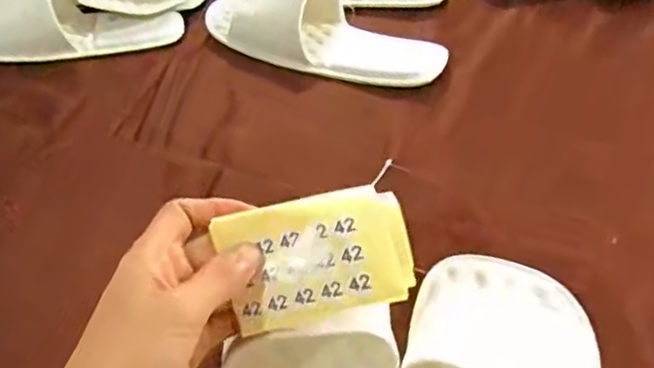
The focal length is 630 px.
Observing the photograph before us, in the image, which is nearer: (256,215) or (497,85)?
(256,215)

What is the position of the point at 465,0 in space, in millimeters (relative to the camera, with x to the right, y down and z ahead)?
(149, -204, 705)

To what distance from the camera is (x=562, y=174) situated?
0.511 meters

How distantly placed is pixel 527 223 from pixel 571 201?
0.045m

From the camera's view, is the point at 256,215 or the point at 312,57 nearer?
the point at 256,215

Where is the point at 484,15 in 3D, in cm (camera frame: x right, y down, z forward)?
(16.5, -18.1, 68.5)

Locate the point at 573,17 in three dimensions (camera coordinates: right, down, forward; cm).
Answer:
(25.4, -17.6, 68.1)

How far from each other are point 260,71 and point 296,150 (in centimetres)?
11.8

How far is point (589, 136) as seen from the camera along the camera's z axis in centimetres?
54.3

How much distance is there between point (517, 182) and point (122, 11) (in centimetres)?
43.0

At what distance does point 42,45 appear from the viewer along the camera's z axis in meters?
0.573

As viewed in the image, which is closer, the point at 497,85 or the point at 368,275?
the point at 368,275

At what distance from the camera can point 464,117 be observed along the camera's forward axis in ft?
1.819

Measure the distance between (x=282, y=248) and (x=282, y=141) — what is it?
0.218m

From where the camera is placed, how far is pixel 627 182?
1.658ft

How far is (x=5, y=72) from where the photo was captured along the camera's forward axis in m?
0.576

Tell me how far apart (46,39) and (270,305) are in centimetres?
40.7

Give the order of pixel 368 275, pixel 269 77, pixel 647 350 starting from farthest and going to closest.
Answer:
1. pixel 269 77
2. pixel 647 350
3. pixel 368 275

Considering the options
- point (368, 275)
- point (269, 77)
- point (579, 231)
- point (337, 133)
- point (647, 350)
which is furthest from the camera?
point (269, 77)

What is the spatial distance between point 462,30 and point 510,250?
0.293 m

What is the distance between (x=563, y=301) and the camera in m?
0.393

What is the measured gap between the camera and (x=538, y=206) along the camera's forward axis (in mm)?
487

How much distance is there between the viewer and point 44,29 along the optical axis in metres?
0.572
